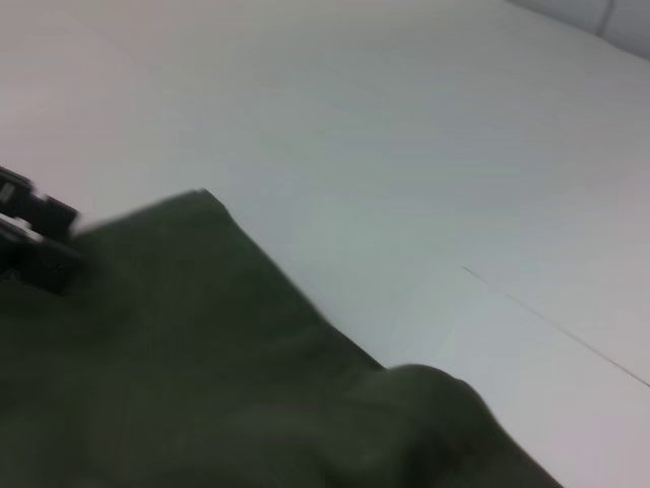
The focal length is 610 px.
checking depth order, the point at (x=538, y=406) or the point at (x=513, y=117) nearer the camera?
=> The point at (x=538, y=406).
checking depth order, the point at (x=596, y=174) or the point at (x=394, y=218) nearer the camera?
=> The point at (x=394, y=218).
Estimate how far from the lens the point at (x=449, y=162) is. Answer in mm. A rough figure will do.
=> 488 millimetres.
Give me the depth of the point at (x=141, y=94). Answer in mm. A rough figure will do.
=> 512 millimetres.
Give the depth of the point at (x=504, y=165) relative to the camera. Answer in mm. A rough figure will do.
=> 498 millimetres.
